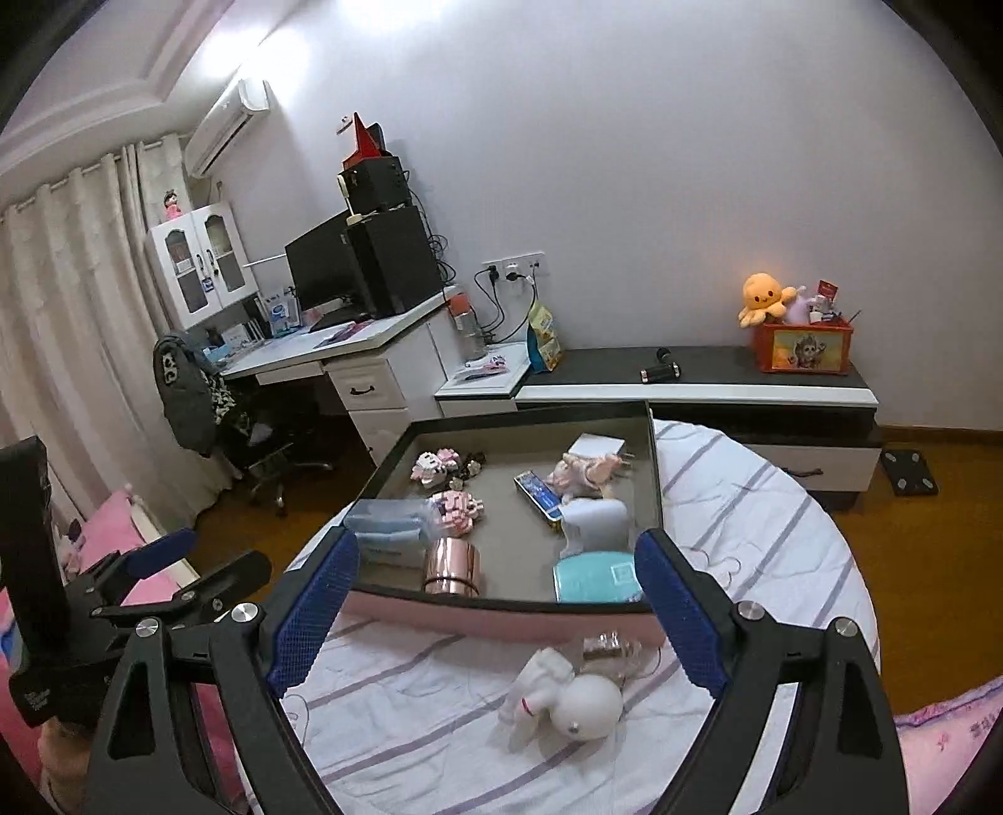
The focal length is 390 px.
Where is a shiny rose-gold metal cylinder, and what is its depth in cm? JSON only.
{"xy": [453, 568], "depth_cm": 27.5}
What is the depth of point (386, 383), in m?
1.197
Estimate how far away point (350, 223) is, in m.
1.126
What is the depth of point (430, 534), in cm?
31.4
